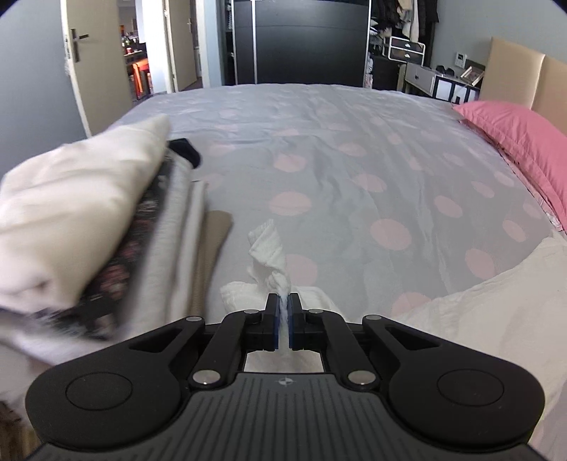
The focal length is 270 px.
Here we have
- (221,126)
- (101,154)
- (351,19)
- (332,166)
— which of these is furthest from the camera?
(351,19)

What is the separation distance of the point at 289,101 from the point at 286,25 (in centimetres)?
132.2

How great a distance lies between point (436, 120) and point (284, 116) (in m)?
0.631

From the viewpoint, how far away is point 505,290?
0.318m

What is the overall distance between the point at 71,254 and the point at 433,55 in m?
2.654

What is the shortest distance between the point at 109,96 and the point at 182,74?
1.807 meters

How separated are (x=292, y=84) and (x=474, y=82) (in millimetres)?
1222

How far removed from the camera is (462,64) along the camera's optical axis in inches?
51.23

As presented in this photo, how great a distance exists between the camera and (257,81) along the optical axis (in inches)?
76.07

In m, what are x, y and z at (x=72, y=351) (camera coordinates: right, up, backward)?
(-0.187, -0.103, -0.158)

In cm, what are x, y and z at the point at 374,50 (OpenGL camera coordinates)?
(81.0, 168.5, -187.2)

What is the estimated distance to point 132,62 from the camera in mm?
2644

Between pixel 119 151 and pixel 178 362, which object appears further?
pixel 119 151

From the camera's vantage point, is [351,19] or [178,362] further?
[351,19]

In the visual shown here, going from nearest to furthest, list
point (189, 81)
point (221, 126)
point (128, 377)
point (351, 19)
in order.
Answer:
point (128, 377) → point (221, 126) → point (351, 19) → point (189, 81)

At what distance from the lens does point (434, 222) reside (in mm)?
431

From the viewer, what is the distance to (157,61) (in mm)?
2546

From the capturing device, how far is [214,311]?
0.304m

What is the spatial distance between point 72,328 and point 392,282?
1.226 feet

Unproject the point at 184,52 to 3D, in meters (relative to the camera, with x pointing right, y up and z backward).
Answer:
(-1.409, 2.556, -2.841)

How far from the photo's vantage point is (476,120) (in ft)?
2.582

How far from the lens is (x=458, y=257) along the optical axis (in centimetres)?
37.0

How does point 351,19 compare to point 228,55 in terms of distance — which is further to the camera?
point 228,55
